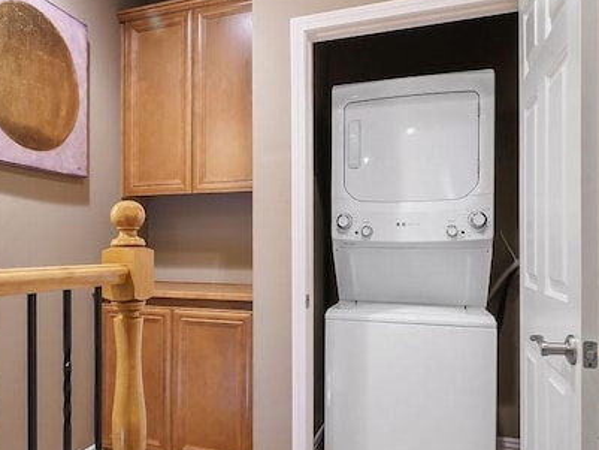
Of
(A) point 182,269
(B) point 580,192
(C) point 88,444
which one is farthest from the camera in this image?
(A) point 182,269

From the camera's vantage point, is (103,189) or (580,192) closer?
(580,192)

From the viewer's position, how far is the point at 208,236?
294 centimetres

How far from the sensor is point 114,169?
275cm

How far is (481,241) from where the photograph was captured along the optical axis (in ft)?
7.09

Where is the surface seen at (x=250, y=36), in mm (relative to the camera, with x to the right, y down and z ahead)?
(-260, -981, 2524)

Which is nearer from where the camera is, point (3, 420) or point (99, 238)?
point (3, 420)

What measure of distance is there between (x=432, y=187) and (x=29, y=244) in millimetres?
1911

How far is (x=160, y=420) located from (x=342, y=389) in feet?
3.25

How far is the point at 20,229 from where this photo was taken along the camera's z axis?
214 cm

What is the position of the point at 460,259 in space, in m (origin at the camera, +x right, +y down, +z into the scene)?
(0.79, 0.17, 2.25)

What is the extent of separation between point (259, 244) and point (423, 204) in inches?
31.2

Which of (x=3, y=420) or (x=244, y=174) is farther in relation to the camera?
(x=244, y=174)

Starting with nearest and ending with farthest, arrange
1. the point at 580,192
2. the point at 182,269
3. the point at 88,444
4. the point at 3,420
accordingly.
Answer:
the point at 580,192 < the point at 3,420 < the point at 88,444 < the point at 182,269

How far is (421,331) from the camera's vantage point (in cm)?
201

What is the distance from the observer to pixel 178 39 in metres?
2.67

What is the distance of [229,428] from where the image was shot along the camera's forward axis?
223 centimetres

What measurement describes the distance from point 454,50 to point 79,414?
2.94 m

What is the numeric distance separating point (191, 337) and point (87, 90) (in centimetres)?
141

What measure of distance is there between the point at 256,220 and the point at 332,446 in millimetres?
1122

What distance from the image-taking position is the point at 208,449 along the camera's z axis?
226 centimetres

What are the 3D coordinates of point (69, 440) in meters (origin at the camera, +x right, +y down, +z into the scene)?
(-0.50, 0.47, 0.98)

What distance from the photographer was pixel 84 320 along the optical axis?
247 centimetres
